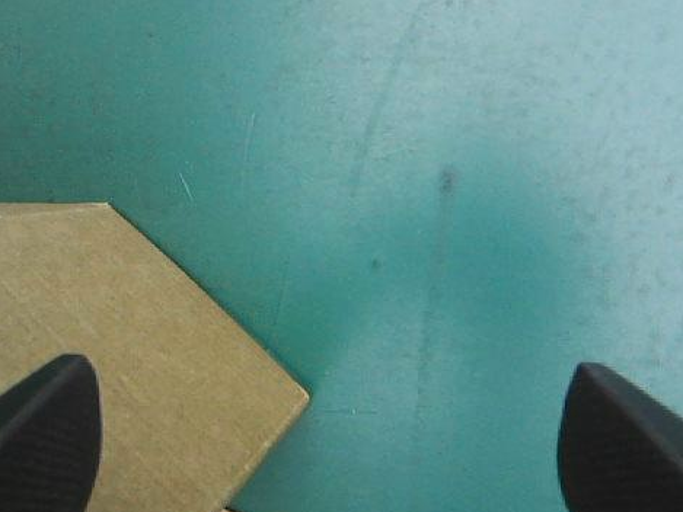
Distance (pixel <297, 271>, pixel <233, 323>) (millimetres) ... 31
camera-to-pixel <125, 168> distance (millimetres) ... 264
camera-to-pixel <104, 333> distance (millimetres) ... 199
Distance (pixel <125, 168>, pixel <463, 419>) (millimetres) ... 151
depth reading for pixel <463, 419> (millimetres) ... 251
spatial distance pixel <104, 333> to pixel <40, 205> (millimetres) ... 82
sensor-to-pixel <297, 271> distance (millimetres) ... 256
pixel <233, 323> distance from viewpoint (millimetres) ... 262
